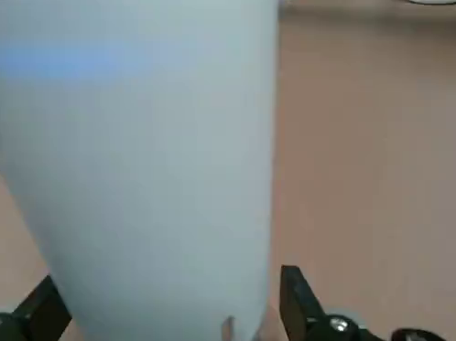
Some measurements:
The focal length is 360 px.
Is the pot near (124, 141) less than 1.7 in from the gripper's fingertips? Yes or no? no
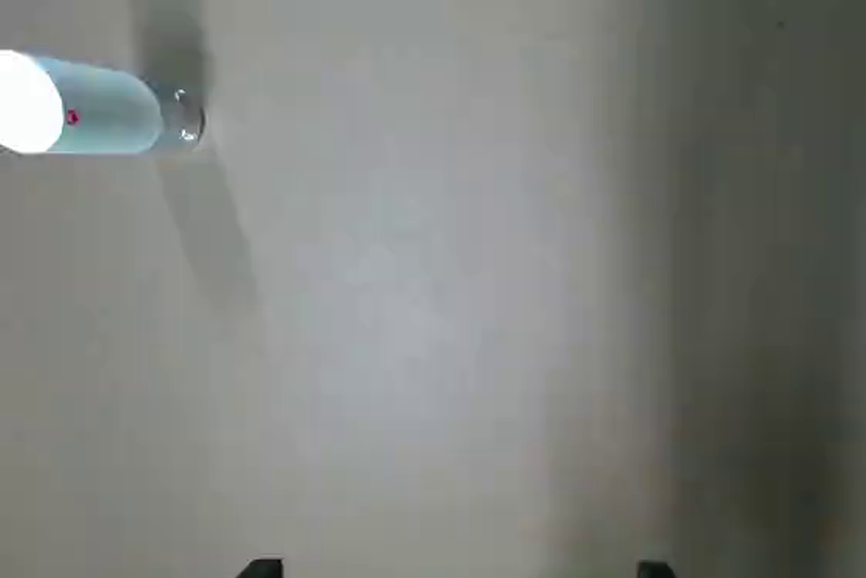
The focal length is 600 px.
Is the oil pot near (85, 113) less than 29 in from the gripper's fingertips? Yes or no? yes
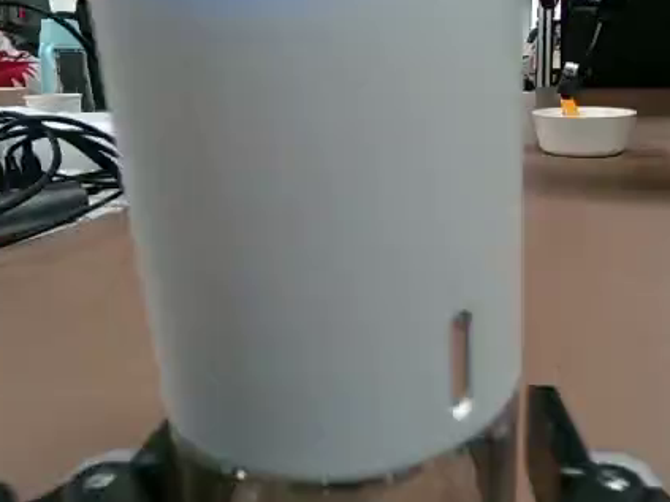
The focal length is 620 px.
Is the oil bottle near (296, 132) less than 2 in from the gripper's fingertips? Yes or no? no
